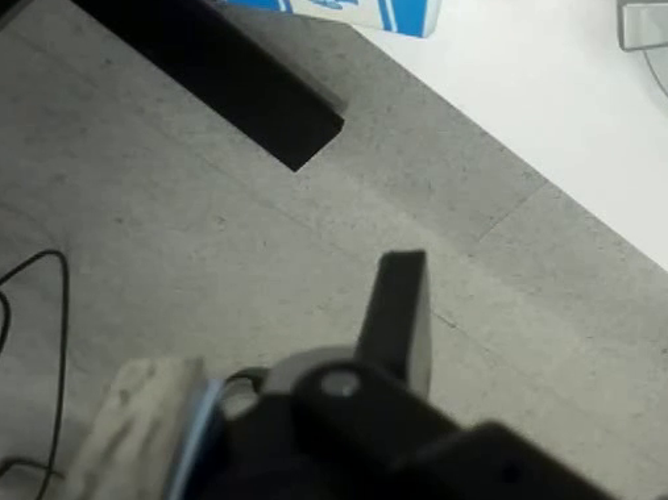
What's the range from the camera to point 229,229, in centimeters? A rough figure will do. Its depth is about 106 cm.
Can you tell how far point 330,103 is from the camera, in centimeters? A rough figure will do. 93 cm, roughly.
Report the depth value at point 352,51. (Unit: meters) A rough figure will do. That's 0.89 m.
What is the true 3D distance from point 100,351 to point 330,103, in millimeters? approx 469 mm
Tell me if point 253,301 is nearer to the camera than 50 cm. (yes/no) no
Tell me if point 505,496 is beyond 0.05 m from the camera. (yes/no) yes
